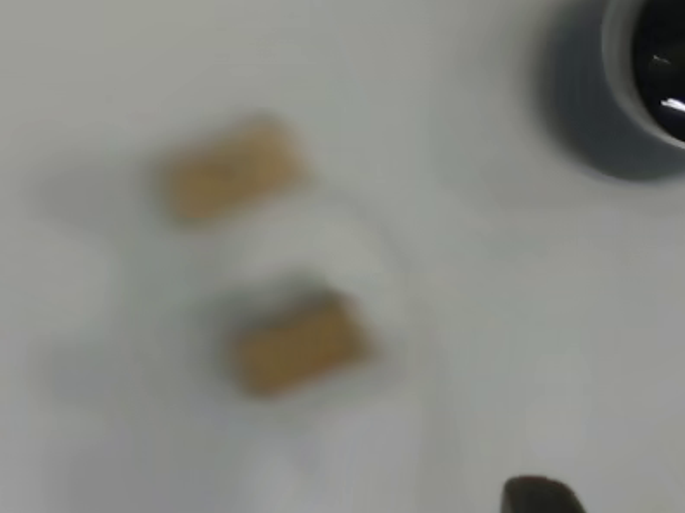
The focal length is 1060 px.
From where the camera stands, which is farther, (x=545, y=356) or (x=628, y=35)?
(x=545, y=356)

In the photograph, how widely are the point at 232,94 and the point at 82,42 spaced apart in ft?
0.240

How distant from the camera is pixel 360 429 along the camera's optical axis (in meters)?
0.515

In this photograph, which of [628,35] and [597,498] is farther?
[597,498]

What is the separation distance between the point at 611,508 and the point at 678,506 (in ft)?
0.111

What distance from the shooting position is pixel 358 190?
51.3cm

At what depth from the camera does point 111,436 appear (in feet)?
1.663

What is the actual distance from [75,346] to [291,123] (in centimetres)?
14.9

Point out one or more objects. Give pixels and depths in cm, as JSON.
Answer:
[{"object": "cup", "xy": [585, 94], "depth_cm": 49.5}]

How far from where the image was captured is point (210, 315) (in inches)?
20.03

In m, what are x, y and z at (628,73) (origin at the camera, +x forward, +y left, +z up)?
(0.453, -0.120, 0.077)

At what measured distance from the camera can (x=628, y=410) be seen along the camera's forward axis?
523mm

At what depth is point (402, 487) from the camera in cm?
51.7

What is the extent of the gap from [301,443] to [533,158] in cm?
17.9

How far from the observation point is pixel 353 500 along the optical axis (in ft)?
1.691

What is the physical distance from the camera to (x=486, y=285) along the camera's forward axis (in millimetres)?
519

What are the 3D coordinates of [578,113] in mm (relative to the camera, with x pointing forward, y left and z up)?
(507, -112, 68)
